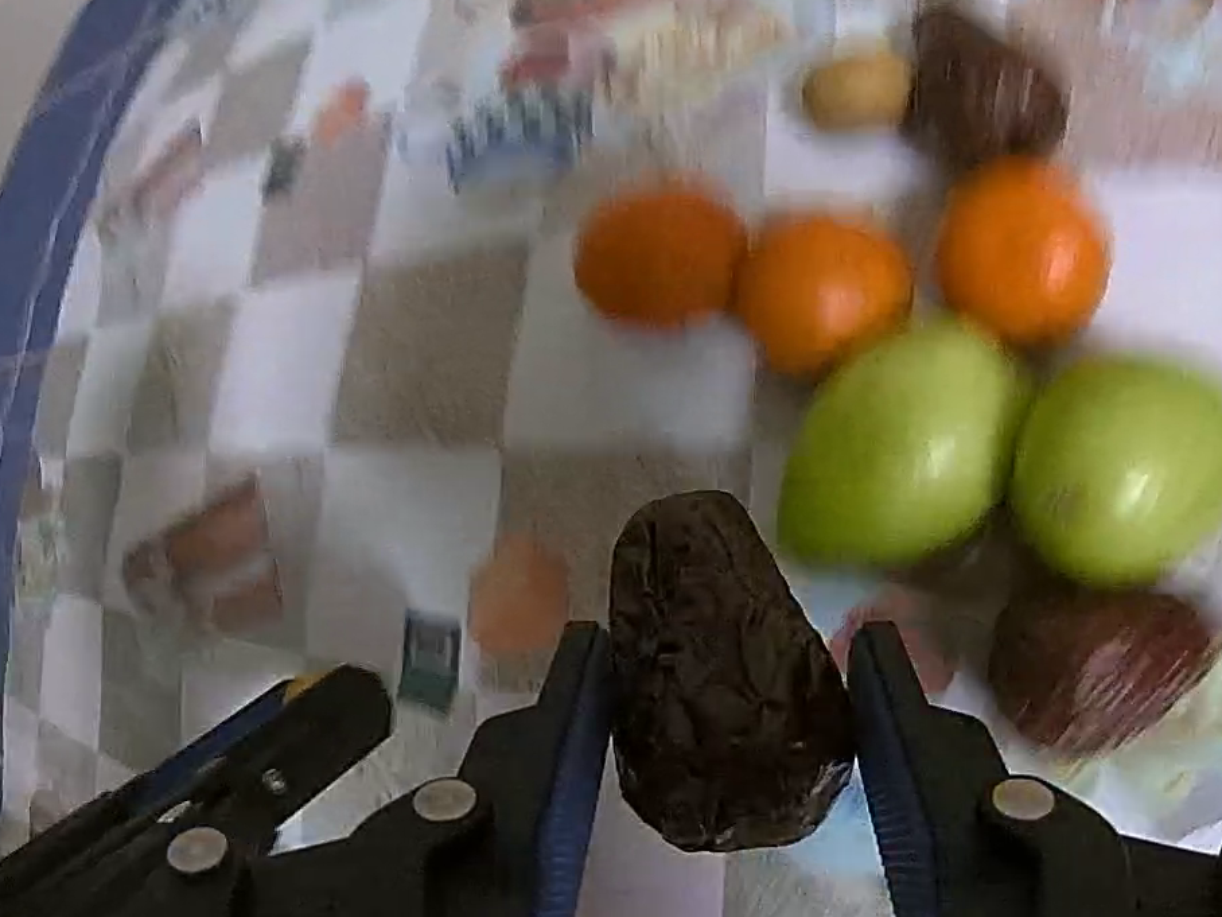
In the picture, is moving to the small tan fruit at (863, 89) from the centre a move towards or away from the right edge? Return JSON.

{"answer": "towards"}

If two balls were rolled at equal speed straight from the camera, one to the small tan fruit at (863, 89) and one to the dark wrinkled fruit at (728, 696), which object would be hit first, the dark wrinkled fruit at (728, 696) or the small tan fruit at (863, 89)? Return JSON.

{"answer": "the dark wrinkled fruit"}

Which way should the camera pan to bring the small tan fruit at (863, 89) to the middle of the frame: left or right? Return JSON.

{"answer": "right"}

